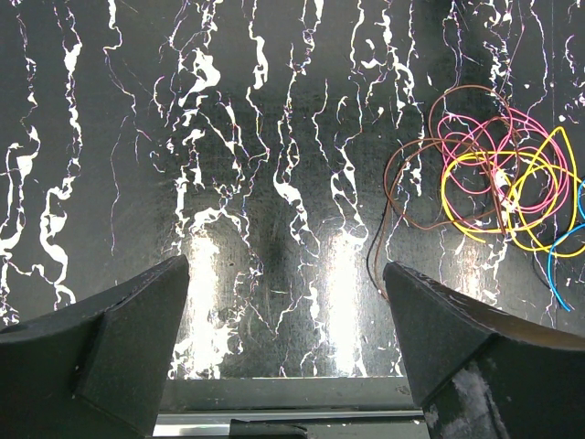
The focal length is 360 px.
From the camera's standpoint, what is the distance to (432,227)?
34.7 centimetres

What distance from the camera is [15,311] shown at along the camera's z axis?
1.052 feet

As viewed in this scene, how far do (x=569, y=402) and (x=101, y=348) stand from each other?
0.091 metres

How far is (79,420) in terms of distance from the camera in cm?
7.5

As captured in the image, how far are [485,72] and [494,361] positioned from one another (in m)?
0.373

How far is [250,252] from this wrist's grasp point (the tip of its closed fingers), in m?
0.191

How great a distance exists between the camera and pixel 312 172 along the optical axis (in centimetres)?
34.3

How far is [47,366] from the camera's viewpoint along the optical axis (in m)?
0.064

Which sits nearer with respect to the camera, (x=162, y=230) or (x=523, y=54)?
(x=162, y=230)

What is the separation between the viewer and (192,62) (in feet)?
1.117

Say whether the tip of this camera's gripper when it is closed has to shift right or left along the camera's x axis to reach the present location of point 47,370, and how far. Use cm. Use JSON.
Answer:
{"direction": "left", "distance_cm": 4.3}

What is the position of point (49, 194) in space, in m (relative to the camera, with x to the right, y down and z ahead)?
(-0.226, -0.026, 0.327)

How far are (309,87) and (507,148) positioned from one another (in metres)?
0.208

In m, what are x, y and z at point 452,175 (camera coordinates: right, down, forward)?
(0.154, -0.047, 0.346)

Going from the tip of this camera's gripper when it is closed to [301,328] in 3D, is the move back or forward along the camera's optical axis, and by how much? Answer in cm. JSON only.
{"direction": "forward", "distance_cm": 18.6}

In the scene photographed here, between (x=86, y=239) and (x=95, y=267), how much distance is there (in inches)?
1.09

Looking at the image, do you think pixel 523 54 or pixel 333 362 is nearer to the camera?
pixel 333 362

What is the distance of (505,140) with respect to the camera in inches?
13.89

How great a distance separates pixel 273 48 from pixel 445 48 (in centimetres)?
17.3

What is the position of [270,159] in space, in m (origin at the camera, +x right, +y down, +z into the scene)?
(-0.023, -0.060, 0.341)

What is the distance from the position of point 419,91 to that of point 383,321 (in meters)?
0.229

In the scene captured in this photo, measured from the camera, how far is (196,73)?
1.116 feet

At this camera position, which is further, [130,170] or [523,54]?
[523,54]

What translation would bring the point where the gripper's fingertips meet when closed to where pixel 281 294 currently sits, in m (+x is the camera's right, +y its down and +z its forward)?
(-0.009, 0.048, 0.187)

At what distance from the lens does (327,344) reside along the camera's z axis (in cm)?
33.7
